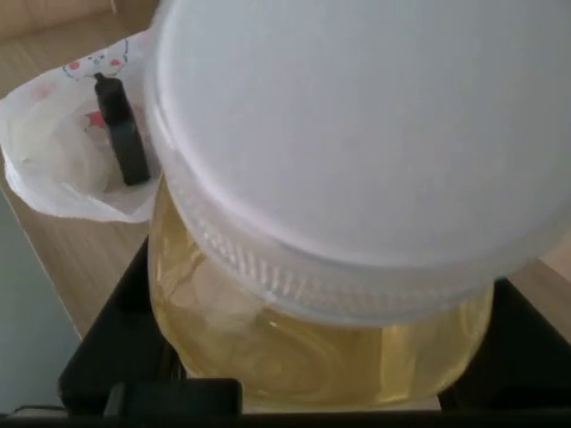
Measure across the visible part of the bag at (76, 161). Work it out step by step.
True span ≈ 17.0 cm
Edges: (68, 63), (82, 218)
Span in pixels = √((82 - 68)² + (218 - 63)²) = 156 px
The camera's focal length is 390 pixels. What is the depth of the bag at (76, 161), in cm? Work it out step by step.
Distance from the camera = focal length · true span / span in pixels = 390 · 17.0 / 156 = 42.5 cm
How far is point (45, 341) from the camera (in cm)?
104.7
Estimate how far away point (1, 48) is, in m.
0.707
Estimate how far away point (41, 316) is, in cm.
109.1
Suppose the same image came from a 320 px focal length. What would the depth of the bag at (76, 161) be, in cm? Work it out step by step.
Distance from the camera = focal length · true span / span in pixels = 320 · 17.0 / 156 = 34.9 cm
